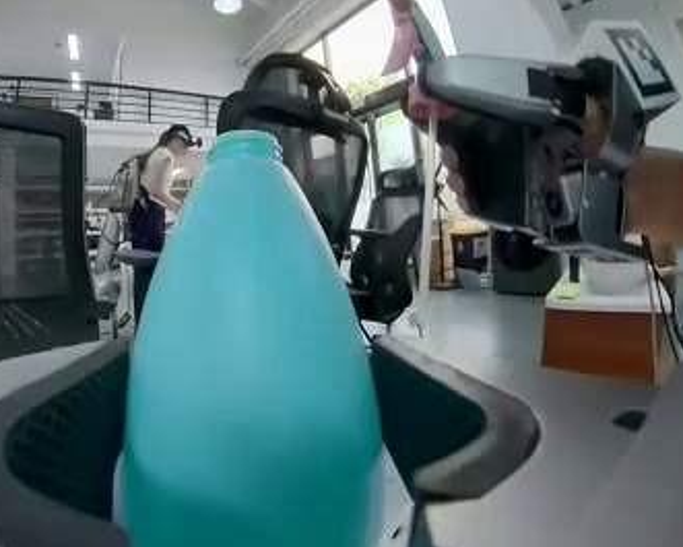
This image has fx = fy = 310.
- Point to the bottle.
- x=252, y=387
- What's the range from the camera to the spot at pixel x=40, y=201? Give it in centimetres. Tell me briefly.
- About 32.3 cm.
